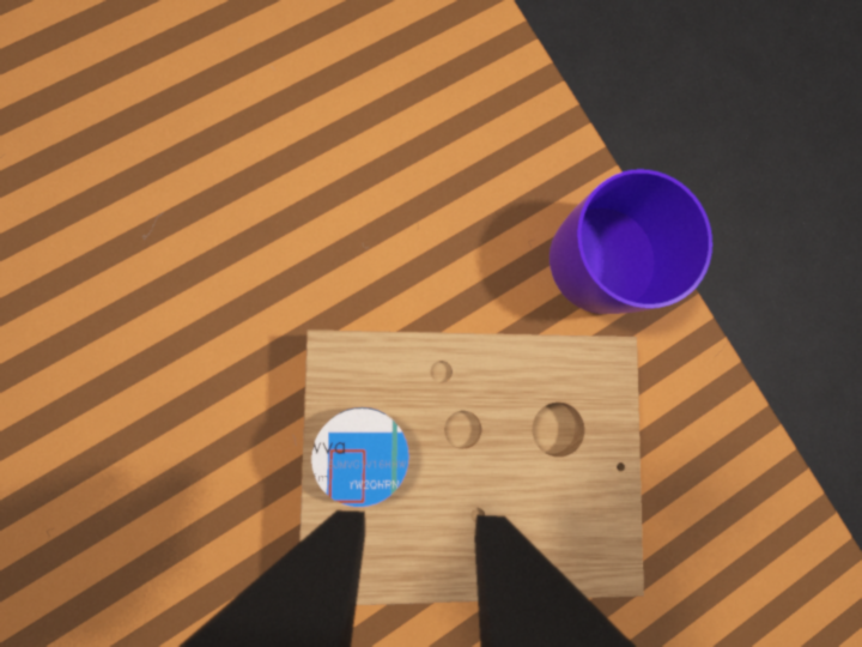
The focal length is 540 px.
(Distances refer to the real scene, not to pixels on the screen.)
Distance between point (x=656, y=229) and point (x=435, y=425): 6 in
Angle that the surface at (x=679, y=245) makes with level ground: 87°
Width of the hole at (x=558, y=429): 1 in
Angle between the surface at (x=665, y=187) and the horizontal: 89°
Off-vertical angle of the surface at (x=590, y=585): 90°
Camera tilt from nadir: 8°
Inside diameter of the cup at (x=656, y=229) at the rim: 2 in
